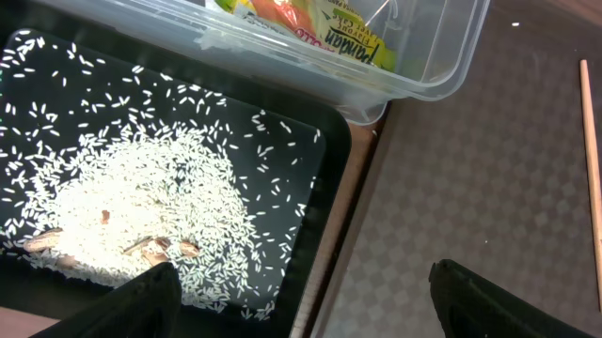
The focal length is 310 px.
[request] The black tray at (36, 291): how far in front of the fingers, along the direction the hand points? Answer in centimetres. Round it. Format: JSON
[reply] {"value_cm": 8}
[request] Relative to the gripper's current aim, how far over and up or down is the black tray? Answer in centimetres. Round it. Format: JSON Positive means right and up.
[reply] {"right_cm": -19, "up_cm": -10}
